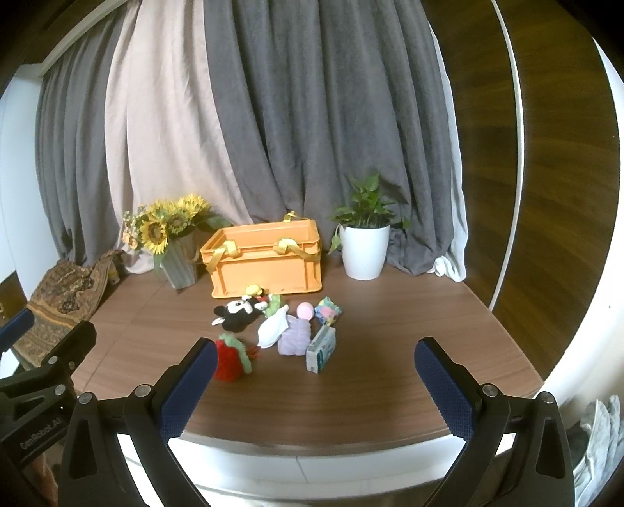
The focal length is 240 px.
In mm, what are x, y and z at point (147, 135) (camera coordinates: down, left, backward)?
(-427, 542, -542)

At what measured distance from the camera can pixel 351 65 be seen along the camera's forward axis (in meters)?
0.49

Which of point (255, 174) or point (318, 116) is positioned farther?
point (255, 174)

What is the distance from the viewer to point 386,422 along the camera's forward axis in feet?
0.94

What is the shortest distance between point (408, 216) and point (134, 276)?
100.0cm

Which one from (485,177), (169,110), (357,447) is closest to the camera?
(357,447)

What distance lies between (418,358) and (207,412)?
1.166 ft

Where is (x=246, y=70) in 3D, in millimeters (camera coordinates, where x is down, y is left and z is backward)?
(-567, 199, -495)

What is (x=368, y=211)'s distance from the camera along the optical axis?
0.58 meters

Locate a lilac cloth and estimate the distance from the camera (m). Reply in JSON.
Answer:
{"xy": [295, 335], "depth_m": 0.420}

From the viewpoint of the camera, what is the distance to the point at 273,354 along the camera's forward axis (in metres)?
0.42

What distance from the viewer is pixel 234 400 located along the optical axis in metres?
0.33

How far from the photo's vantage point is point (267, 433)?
279 mm

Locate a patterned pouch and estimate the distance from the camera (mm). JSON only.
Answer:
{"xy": [328, 309], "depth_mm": 485}

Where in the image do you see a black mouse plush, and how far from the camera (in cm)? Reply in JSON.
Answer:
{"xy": [239, 312], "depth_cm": 47.7}

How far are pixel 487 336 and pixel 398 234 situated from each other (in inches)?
16.78

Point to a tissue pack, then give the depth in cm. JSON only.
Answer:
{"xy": [320, 348], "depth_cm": 36.8}

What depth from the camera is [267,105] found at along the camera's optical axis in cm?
55.2

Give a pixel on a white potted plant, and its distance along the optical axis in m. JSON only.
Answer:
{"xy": [364, 242], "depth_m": 0.591}

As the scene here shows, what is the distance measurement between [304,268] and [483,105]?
62.1cm

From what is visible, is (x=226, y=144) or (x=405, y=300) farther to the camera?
(x=226, y=144)

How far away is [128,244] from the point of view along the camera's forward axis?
49.9 cm

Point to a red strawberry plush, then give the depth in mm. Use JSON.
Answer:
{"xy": [231, 358], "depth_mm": 359}
